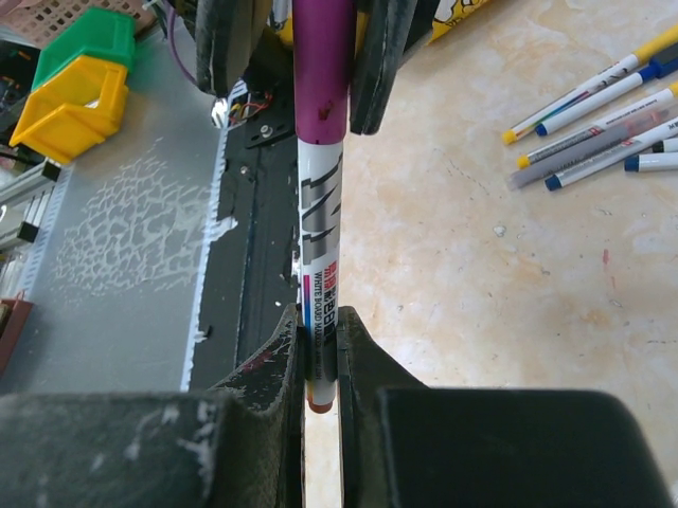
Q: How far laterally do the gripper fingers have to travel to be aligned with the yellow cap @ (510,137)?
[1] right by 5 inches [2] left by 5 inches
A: [1]
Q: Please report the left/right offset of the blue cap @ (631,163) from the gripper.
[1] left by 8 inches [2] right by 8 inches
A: [2]
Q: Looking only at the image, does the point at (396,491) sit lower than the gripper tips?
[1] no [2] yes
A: [2]
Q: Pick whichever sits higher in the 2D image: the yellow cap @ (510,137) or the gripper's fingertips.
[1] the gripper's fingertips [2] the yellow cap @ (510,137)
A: [2]
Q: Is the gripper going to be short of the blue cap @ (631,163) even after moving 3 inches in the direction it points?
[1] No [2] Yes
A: [2]
